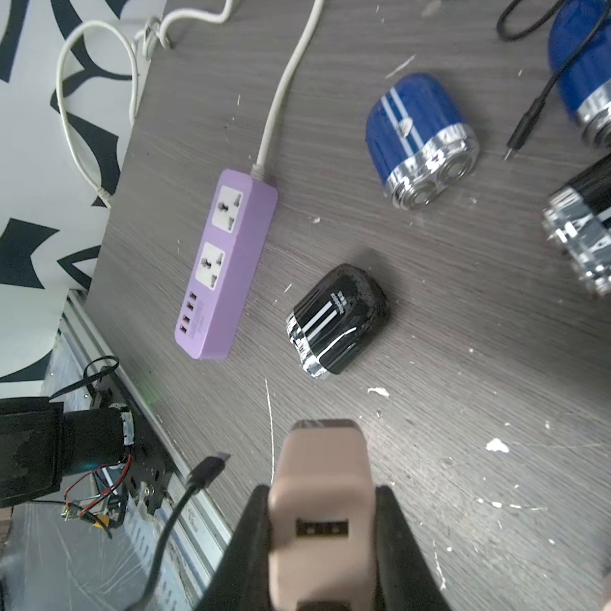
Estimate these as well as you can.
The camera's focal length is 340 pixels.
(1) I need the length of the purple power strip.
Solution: 15.4 cm.
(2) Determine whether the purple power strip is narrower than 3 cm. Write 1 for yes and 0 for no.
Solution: 0
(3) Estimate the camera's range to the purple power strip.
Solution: 28.5 cm.
